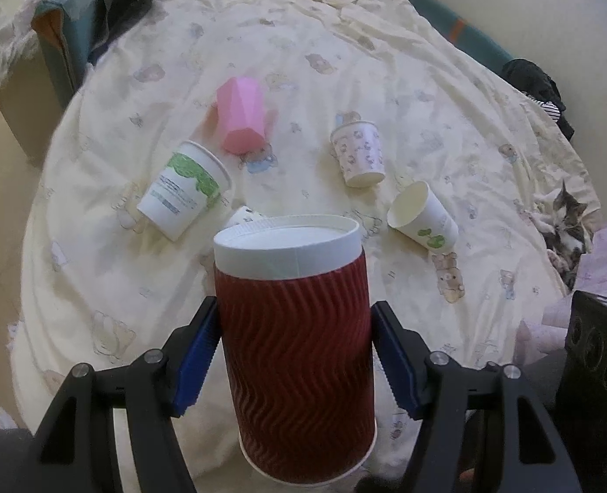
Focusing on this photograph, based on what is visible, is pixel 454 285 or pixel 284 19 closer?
pixel 454 285

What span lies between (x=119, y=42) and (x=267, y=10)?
1.543ft

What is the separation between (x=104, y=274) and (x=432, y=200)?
0.367 meters

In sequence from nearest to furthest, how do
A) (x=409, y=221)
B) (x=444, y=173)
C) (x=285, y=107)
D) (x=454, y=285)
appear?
(x=409, y=221) → (x=454, y=285) → (x=285, y=107) → (x=444, y=173)

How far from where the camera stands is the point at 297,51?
45.8 cm

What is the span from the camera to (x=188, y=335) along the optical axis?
8.5 cm

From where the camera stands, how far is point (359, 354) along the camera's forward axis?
93 mm

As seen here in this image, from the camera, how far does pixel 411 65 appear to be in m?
0.576

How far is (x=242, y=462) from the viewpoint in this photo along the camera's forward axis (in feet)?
0.572

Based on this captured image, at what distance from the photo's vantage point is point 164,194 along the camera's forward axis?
0.220 meters

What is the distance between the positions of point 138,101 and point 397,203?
0.378m

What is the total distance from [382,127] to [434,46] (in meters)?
0.647

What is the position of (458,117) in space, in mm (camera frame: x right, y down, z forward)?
(381, -307, 523)

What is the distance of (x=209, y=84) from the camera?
358 mm

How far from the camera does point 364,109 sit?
419 millimetres

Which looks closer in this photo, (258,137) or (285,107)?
(258,137)

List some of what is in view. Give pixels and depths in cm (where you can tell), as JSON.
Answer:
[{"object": "small cup", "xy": [246, 218]}, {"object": "cream bear-print bedspread", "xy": [382, 86], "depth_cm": 46.3}, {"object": "red cup", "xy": [294, 348], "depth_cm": 8.4}]

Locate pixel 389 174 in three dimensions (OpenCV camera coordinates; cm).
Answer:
(12.8, -10.6, 37.8)
